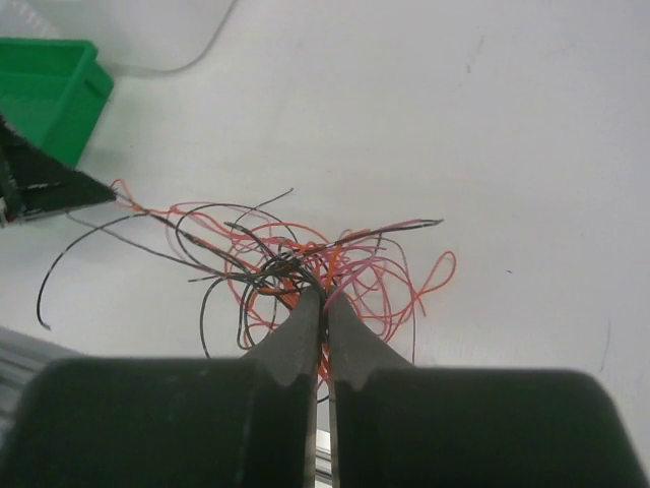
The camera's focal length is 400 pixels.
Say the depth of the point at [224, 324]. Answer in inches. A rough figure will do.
approx. 16 inches
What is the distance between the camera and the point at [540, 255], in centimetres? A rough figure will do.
approx. 37 centimetres
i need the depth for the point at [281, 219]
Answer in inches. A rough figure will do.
approx. 17 inches
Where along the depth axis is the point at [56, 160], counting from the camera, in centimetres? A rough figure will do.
approx. 36 centimetres
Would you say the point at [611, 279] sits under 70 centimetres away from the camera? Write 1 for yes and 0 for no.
1
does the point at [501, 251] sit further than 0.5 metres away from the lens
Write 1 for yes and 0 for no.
0
